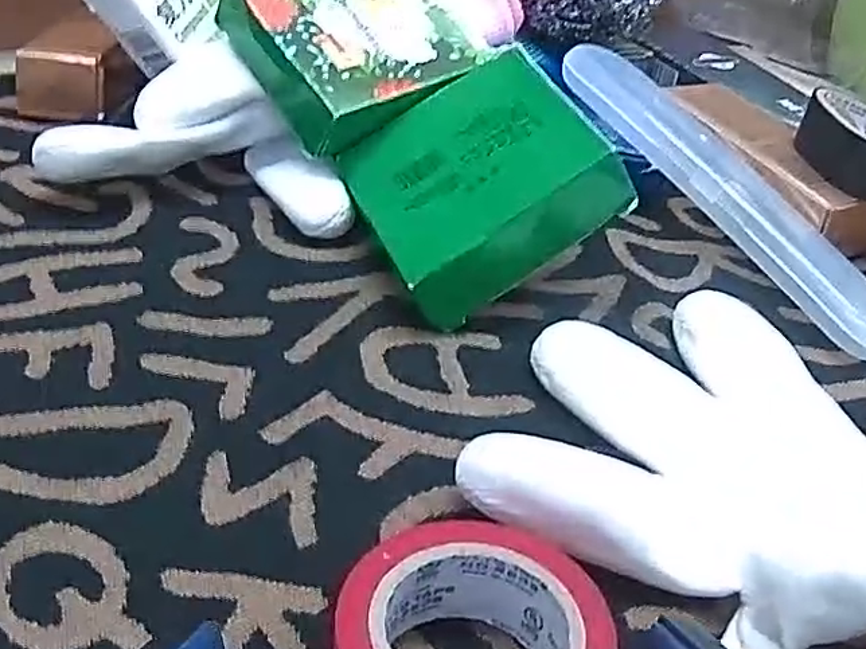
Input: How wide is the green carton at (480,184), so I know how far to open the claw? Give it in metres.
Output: about 0.059 m
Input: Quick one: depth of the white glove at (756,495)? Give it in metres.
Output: about 0.191 m
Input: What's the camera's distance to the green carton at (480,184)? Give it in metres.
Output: about 0.239 m
